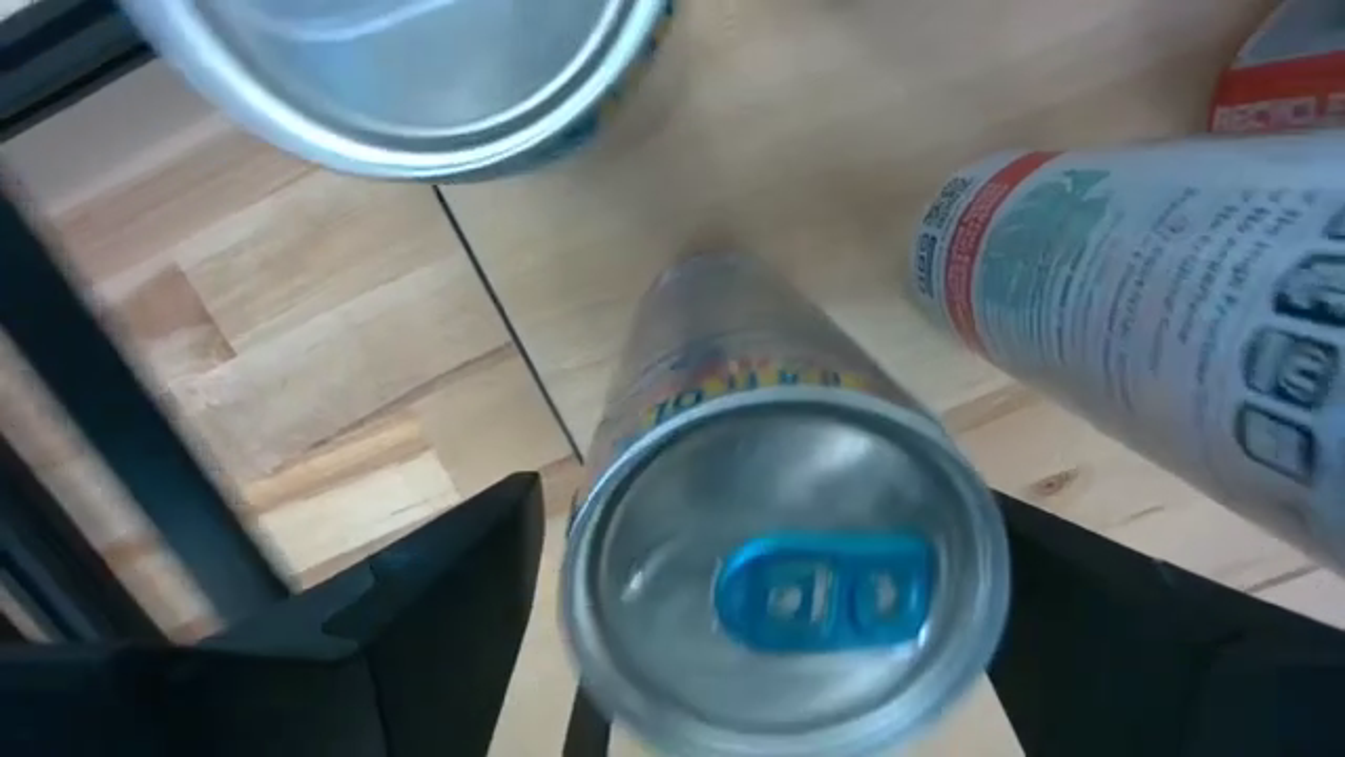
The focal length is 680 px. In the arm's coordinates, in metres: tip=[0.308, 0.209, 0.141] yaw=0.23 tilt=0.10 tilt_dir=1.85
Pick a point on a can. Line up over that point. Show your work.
Can: pixel (787, 575)
Spot straight below the gripper: (741, 505)
Gap right in the picture ≈ 0.002 m
Gap up in the picture ≈ 0.007 m (measured parallel to the ground, though from here the point appears below the landing spot)
Picture right, in the arm's axes = (cos(yaw), sin(yaw)) = (cos(0.23), sin(0.23)) = (0.974, 0.228)
Picture up, in the arm's axes = (-sin(yaw), cos(yaw)) = (-0.228, 0.974)
Move = gap right * picture right + gap up * picture up = 0.002 * (0.974, 0.228) + 0.007 * (-0.228, 0.974) = (0.000, 0.007) m
Goal = tip + move = (0.308, 0.209) + (0.000, 0.007) = (0.308, 0.216) m
Distance to move = sqrt(0.000^2 + 0.007^2) = 0.007 m
Lined up to begin with (within 0.02 m)? 0.007 < 0.02, so yes
